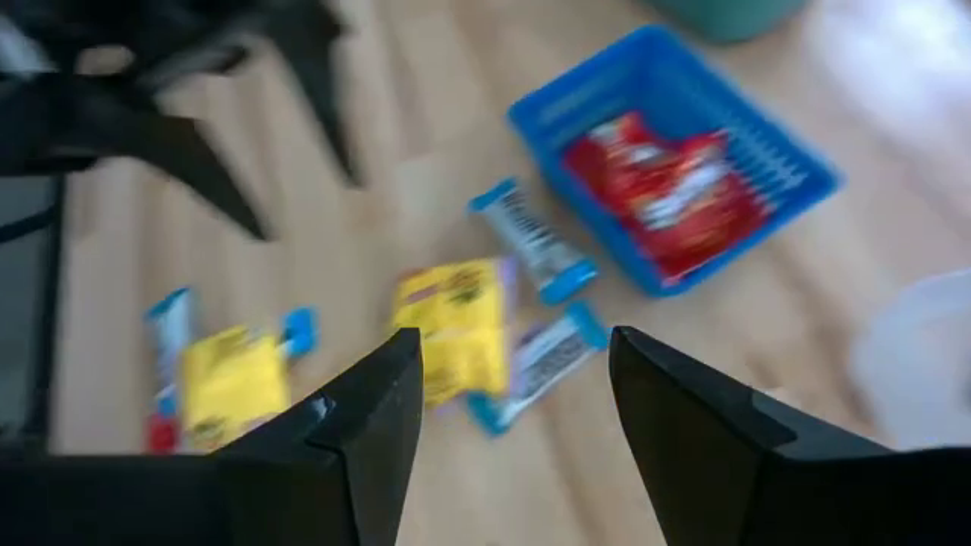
**Question:** If this camera image were flipped horizontally twice, which side of the yellow pack at (449,298) would the red candy pack at (678,197) be on: right or left?
**Answer:** right

**Question:** Cutting a strip off one side of this photo to lose the yellow pack at (449,298) but keep the red candy pack at (678,197), which side should I cut, right or left?
**Answer:** left

**Question:** Which way does the blue basket at (645,76) travel if it's shoved outward, away from the photo's middle, left or right?
**Answer:** right

